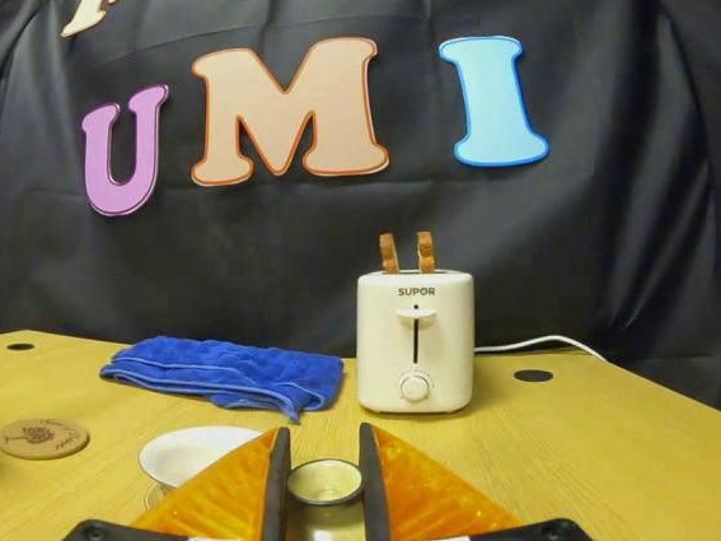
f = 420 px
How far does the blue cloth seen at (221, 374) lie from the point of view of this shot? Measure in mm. The blue cloth seen at (221, 374) sits about 486 mm away.
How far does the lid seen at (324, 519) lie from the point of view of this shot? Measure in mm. The lid seen at (324, 519) sits about 99 mm away.
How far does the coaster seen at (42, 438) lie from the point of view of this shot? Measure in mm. The coaster seen at (42, 438) sits about 266 mm away.
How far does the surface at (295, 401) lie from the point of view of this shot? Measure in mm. The surface at (295, 401) sits about 443 mm away.
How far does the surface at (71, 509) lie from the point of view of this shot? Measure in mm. The surface at (71, 509) sits about 183 mm away.
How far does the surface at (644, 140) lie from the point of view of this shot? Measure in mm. The surface at (644, 140) sits about 673 mm away.
